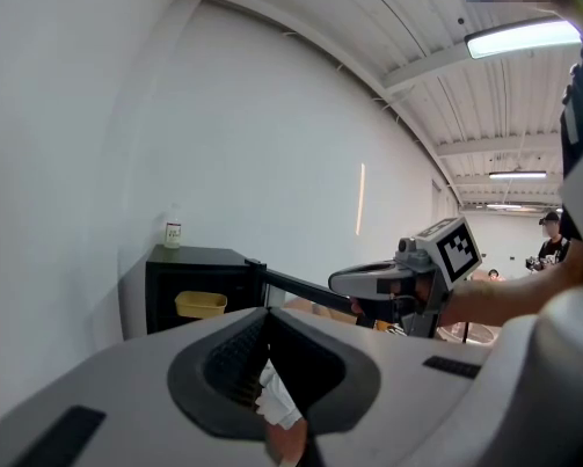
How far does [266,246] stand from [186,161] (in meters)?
0.64

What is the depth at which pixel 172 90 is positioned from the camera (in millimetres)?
607

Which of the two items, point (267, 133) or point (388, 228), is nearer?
point (267, 133)

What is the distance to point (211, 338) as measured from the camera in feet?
0.20

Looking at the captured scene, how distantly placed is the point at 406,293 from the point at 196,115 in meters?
1.06

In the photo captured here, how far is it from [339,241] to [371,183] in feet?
2.29

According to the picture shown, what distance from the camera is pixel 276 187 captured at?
1.02 meters

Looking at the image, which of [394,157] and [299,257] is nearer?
[299,257]

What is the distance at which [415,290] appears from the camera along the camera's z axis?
204 millimetres

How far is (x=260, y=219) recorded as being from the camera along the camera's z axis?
3.218 ft

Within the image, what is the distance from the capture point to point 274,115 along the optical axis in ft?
3.15

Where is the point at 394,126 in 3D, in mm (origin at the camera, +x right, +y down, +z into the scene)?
(1361, -1325, 1898)

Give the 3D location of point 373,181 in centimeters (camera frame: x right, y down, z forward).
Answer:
(81.1, -49.6, 162.0)

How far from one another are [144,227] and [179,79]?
0.82 m

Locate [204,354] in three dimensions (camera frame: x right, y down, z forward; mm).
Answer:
(-30, 45, 52)

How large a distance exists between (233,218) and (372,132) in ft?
5.42

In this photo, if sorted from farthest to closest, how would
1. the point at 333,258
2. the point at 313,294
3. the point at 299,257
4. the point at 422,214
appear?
the point at 422,214, the point at 333,258, the point at 299,257, the point at 313,294

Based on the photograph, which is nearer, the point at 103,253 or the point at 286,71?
the point at 103,253

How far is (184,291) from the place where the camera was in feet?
1.67

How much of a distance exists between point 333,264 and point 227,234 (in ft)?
2.82

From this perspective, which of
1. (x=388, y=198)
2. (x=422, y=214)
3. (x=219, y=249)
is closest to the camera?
(x=219, y=249)

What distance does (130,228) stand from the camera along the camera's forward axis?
1.960 ft

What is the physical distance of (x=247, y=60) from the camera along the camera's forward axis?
31.93 inches
